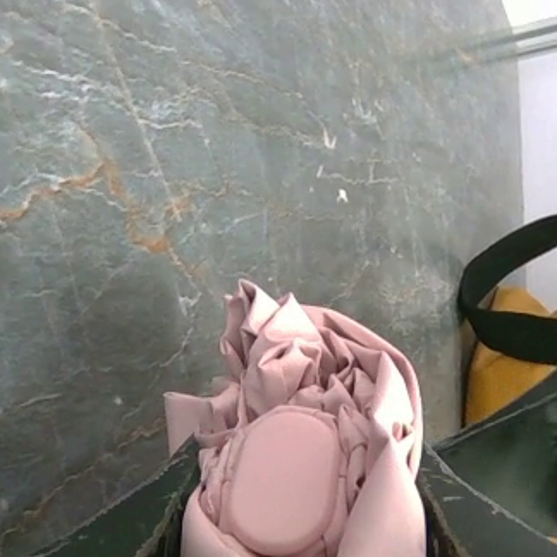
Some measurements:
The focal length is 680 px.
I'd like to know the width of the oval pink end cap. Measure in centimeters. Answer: roughly 1.7 cm
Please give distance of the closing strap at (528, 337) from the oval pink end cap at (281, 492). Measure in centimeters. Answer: roughly 36.9 cm
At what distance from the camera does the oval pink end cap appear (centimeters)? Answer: Looks like 10.1 cm.
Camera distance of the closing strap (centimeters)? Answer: Looks like 44.0 cm.
